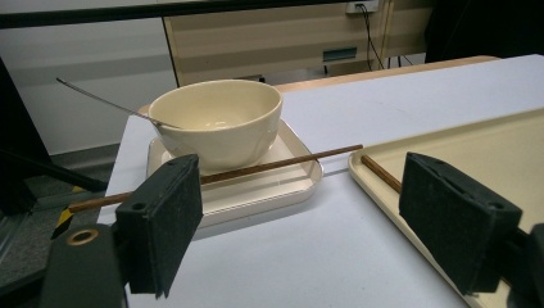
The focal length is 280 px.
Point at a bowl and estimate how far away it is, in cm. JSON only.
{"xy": [225, 112], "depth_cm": 31.1}
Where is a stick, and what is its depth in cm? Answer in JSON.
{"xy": [95, 203], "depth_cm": 21.0}
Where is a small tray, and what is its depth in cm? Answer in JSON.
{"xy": [282, 184], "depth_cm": 25.6}
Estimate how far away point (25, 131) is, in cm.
104.8
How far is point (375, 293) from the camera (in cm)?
16.8
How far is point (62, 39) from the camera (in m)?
1.122
